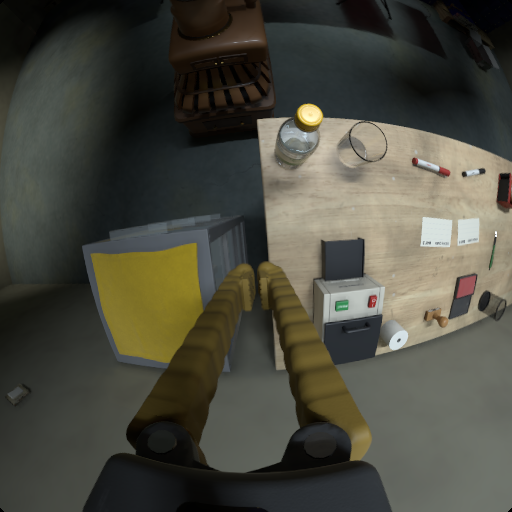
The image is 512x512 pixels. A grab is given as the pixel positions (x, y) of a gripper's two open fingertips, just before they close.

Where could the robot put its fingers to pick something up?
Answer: [[436, 330], [441, 307]]

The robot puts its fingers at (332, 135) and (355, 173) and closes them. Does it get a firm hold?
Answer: No

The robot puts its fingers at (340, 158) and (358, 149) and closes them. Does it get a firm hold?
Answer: Yes

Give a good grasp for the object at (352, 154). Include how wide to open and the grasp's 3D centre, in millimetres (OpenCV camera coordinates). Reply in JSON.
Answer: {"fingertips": [[338, 133], [363, 170]], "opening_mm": 84, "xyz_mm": [180, -196, 348]}

